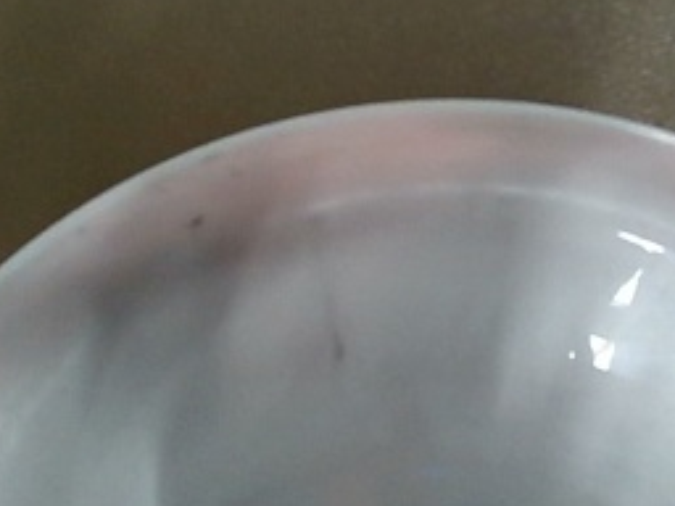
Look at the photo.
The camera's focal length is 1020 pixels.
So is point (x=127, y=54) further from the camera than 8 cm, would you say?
yes
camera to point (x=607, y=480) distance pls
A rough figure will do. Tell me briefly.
Depth: 15 cm.
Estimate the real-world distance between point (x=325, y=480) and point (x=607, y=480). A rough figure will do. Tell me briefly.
It's about 4 cm.
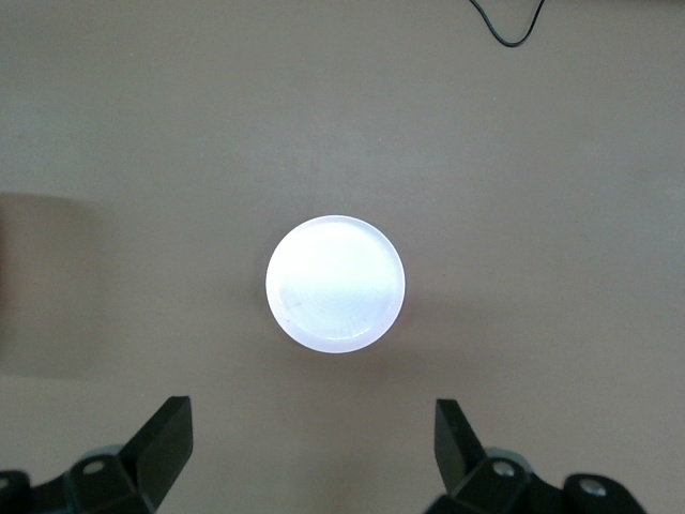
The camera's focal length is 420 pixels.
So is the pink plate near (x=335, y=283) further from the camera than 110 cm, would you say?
no
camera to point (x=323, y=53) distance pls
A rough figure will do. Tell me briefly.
Depth: 55 cm.
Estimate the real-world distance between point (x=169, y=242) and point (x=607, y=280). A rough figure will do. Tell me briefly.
It's about 61 cm.
